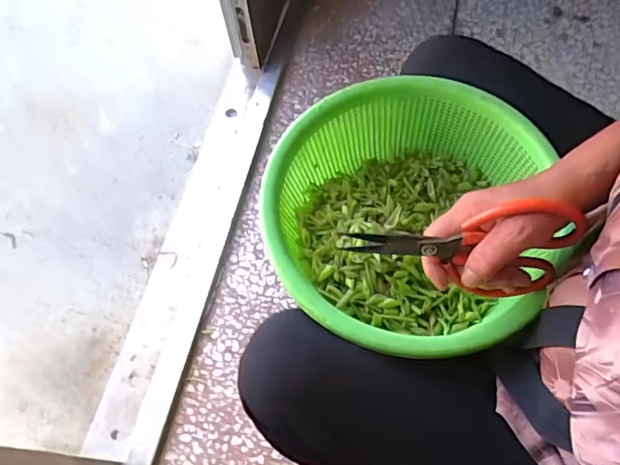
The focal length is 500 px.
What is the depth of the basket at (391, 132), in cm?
49.0
